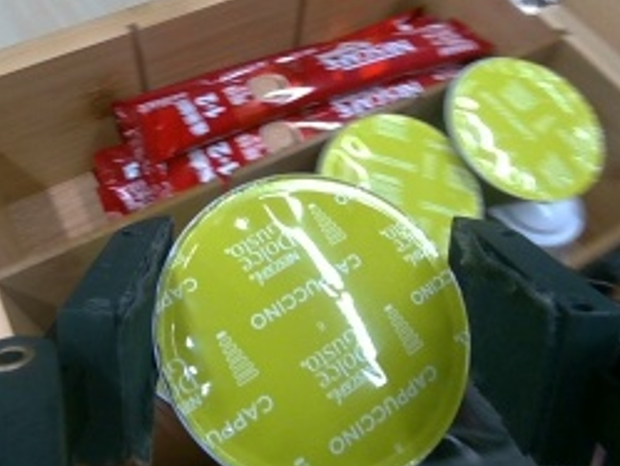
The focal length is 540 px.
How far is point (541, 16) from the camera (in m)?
0.201
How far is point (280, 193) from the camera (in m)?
0.082
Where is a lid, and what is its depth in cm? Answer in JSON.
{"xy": [312, 332], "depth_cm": 7.4}
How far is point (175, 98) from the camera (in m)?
0.200
